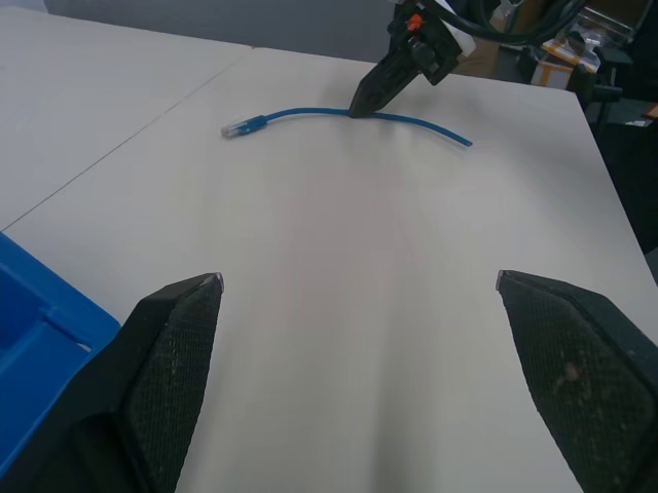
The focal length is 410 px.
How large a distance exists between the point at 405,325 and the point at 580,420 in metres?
0.148

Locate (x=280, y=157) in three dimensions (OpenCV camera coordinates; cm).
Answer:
(-4.0, -7.3, 32.8)

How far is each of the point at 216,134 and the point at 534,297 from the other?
0.318 meters

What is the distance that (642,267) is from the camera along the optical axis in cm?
26.3

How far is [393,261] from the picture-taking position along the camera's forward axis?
254mm

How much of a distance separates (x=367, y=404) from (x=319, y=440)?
0.028m

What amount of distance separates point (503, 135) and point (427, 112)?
0.247ft

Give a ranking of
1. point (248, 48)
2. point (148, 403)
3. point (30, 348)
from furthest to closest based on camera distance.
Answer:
point (248, 48)
point (30, 348)
point (148, 403)

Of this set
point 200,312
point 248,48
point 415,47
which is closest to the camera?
point 200,312

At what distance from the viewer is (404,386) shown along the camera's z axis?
19.1 centimetres

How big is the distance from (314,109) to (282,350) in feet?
0.845

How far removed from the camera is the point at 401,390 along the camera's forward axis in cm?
18.9

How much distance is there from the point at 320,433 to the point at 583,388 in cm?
12.5

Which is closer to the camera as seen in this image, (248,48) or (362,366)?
(362,366)

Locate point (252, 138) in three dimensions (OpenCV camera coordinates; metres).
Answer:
(-0.066, -0.095, 0.348)

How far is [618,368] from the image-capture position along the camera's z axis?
6.2 centimetres

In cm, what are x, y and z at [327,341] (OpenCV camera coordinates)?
(-0.1, 4.8, 20.8)

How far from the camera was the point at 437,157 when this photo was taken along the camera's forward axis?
1.135 feet

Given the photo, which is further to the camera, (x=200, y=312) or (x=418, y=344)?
(x=418, y=344)

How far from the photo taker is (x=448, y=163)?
341mm

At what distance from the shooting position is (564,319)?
75mm

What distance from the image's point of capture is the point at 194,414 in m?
0.081

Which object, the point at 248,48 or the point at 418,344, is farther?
the point at 248,48
